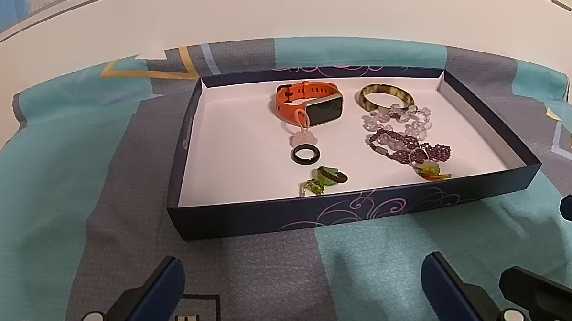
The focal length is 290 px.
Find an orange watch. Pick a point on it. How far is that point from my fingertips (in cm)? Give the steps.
Where the fingertips would meet: at (301, 250), depth: about 13.1 cm
Orange watch: at (325, 106), depth: about 26.0 cm
Forward = object depth - fingertip depth = 26.0 - 13.1 = 12.9 cm
Right of the fingertips: about 2.1 cm
Down from the fingertips: about -9.6 cm
Distance = sqrt(forward^2 + right^2 + down^2) = sqrt(12.9^2 + 2.1^2 + (-9.6)^2) = 16.2 cm
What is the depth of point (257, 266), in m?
0.166
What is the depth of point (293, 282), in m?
0.159
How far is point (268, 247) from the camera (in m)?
0.176
